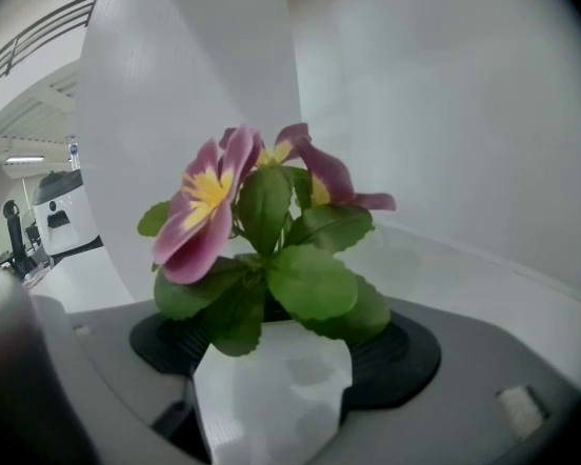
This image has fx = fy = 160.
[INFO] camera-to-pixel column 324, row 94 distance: 20.1 centimeters
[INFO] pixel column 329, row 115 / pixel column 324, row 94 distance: 3.9 centimeters
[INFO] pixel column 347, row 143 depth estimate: 21.1 centimeters
